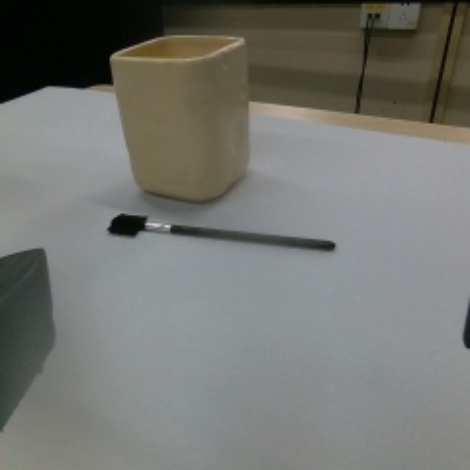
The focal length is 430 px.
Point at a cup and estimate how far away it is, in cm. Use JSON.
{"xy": [181, 73], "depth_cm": 27.6}
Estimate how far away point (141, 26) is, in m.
1.327
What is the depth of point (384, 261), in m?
0.264
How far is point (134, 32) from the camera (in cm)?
130.6
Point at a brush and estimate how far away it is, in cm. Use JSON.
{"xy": [128, 224], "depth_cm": 31.7}
